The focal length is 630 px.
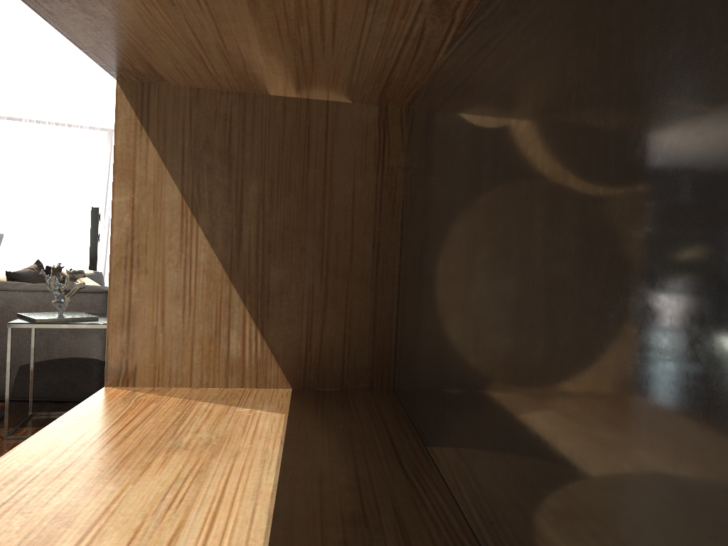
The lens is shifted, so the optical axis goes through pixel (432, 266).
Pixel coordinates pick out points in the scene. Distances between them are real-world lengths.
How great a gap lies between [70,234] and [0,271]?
0.96m

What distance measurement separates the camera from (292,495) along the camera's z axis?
0.35 m

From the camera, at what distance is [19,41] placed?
4.97 metres

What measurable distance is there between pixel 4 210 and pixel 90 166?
1.20 m

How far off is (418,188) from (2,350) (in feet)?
12.8

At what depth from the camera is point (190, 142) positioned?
1.93ft

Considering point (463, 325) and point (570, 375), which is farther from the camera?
point (463, 325)

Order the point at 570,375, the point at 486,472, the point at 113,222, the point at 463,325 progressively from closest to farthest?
the point at 570,375
the point at 486,472
the point at 463,325
the point at 113,222

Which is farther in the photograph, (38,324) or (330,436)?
(38,324)

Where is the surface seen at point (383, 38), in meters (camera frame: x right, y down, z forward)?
(-0.03, -0.15, 0.42)

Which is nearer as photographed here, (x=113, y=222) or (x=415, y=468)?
(x=415, y=468)

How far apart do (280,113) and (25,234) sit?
9459 mm

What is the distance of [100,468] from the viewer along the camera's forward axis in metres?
0.38

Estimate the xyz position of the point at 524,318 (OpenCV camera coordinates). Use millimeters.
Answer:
(38, 21, 256)

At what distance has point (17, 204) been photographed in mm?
8315

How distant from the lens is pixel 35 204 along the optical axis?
8447 millimetres

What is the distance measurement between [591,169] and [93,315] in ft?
11.8

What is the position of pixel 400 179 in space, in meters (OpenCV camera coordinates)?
(-0.03, -0.09, 0.63)

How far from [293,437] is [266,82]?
12.1 inches

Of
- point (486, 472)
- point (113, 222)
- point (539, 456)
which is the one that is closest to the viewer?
point (539, 456)

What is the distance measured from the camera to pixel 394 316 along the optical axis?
2.07ft

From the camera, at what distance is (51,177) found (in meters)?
8.52

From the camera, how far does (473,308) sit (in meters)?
0.34
